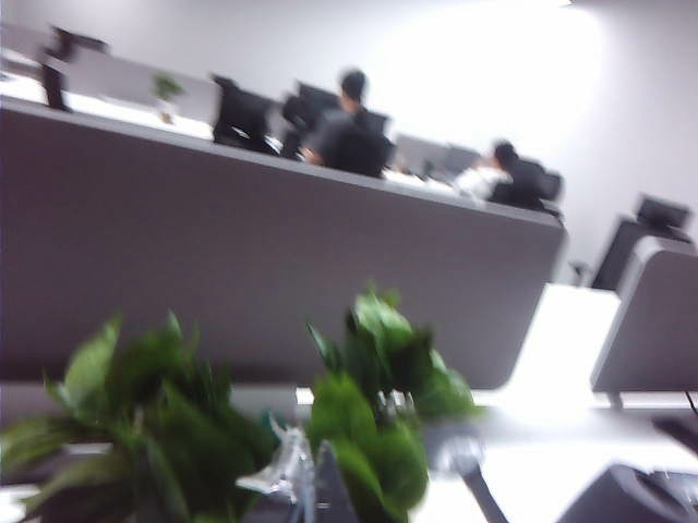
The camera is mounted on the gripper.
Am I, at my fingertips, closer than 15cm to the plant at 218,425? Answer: No.
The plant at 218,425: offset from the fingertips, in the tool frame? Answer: Left 7.9cm; down 15.8cm; forward 15.5cm.
